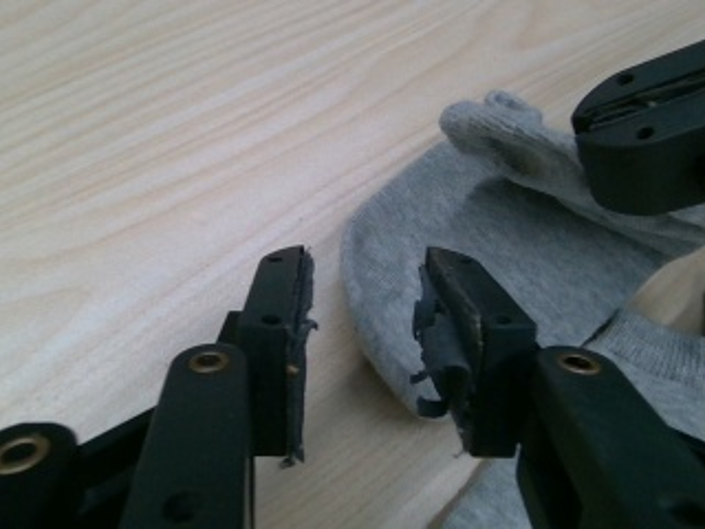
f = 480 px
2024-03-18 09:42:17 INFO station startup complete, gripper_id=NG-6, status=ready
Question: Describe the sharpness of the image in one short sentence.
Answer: The image is slightly soft and grainy.

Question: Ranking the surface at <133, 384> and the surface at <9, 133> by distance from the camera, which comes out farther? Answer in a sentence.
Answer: Between the surface at <133, 384> and the surface at <9, 133>, the more distant from the lens is the surface at <9, 133>.

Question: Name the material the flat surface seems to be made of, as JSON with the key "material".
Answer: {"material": "wood"}

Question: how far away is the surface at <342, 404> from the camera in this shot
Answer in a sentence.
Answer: In this image, the depth of the surface at <342, 404> is roughly 12.8 cm.

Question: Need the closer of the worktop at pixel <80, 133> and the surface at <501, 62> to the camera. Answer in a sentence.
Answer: Out of the worktop at pixel <80, 133> and the surface at <501, 62>, closest to the camera is the worktop at pixel <80, 133>.

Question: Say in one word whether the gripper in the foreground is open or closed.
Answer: Open

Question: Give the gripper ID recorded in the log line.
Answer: The ID is NG-6.

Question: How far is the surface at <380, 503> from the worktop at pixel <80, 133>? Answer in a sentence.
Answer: A straight line from the surface at <380, 503> to the worktop at pixel <80, 133> would be 15.0 cm long.

